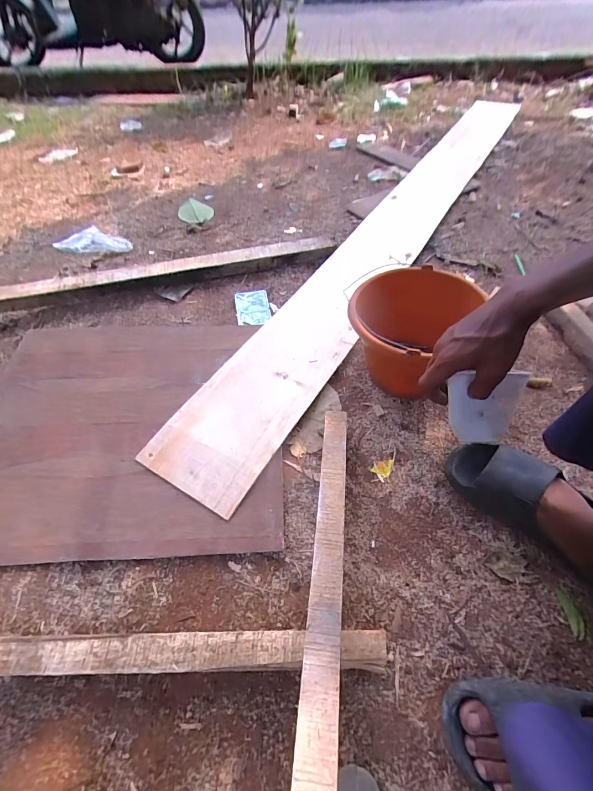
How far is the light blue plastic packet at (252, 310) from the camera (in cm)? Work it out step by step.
Endpoints: (235, 307), (271, 307)
True span ~ 9.1 cm
Span in pixels = 271 - 235 = 36 px
Focal length ~ 350 px
Depth = focal length * true span / span in pixels = 350 * 9.1 / 36 = 88.5 cm
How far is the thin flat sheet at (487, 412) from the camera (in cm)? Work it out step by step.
Endpoints: (447, 383), (527, 383)
True span ~ 10.2 cm
Span in pixels = 527 - 447 = 80 px
Depth = focal length * true span / span in pixels = 350 * 10.2 / 80 = 44.6 cm
